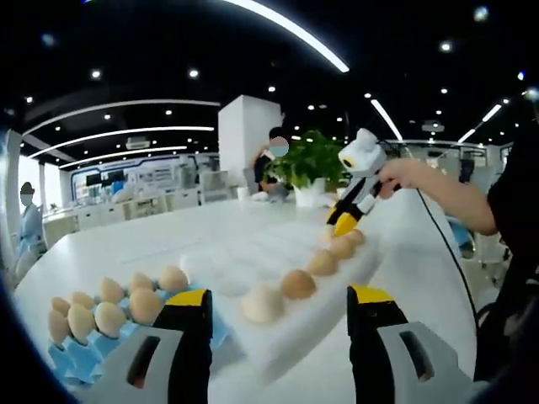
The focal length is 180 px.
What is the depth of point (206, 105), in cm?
376.0
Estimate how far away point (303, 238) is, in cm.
35.2
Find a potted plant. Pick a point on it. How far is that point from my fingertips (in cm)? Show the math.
Where the fingertips would meet: pixel (272, 275), depth ≈ 12.4 cm
Potted plant: pixel (312, 166), depth ≈ 67.1 cm
Ahead = object depth − fingertip depth = 67.1 − 12.4 = 54.7 cm
Right of the fingertips ≈ 14.4 cm
Down from the fingertips ≈ -20.6 cm
Straight-line distance = √(ahead² + right² + down²) = √(54.7² + 14.4² + (-20.6)²) = 60.2 cm
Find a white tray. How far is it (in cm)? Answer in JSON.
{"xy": [229, 267], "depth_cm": 24.9}
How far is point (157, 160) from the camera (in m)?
5.013
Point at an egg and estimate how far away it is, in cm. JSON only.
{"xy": [145, 303], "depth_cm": 12.5}
